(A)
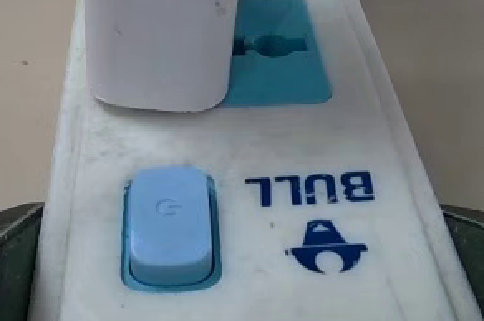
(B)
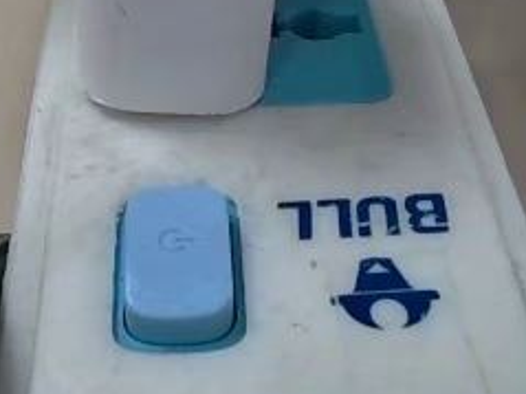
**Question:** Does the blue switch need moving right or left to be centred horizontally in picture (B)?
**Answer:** right

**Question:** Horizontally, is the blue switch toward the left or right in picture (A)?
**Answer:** left

